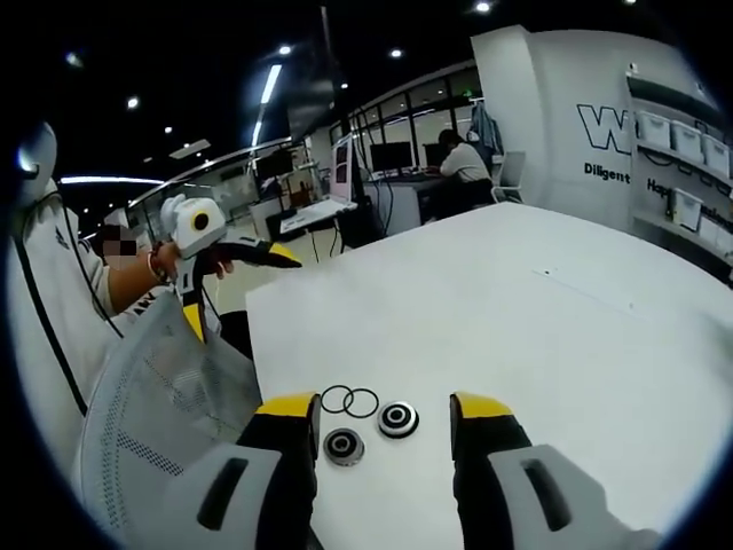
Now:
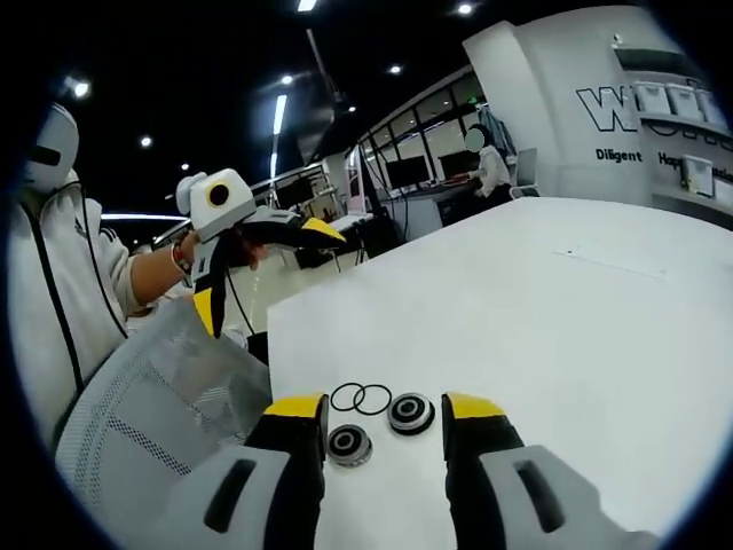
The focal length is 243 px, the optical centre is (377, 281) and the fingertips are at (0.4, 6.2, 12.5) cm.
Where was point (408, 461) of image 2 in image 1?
[398, 463]
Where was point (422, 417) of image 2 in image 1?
[409, 424]
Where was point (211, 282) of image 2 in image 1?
[196, 297]
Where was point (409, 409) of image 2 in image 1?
[397, 416]
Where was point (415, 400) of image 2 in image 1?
[402, 408]
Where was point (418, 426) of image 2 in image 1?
[406, 431]
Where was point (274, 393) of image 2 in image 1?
[263, 391]
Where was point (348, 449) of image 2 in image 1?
[345, 452]
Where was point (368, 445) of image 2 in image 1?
[361, 447]
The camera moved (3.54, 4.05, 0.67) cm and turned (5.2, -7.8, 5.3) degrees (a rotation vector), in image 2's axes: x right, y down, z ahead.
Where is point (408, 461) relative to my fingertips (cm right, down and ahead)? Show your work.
Match in image 1: (398, 463)
Lens distortion: too large to triangulate
Estimated depth: about 16.6 cm
Right of the camera: about 2.6 cm
Down from the camera: about 15.4 cm
From the fingertips = (right, down, depth) - fingertips = (2.6, 15.4, 16.6) - (0.4, 6.2, 12.5) = (2.2, 9.2, 4.1) cm
Between the fingers? no
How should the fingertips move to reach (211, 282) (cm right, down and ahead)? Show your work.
Match in image 1: (196, 297)
Lens distortion: too large to triangulate
Estimated depth: about 18.1 cm
Right of the camera: about -14.9 cm
Down from the camera: about 0.0 cm
From the fingertips = (right, down, depth) - fingertips = (-14.9, 0.0, 18.1) - (0.4, 6.2, 12.5) = (-15.3, -6.2, 5.6) cm
Between the fingers? no
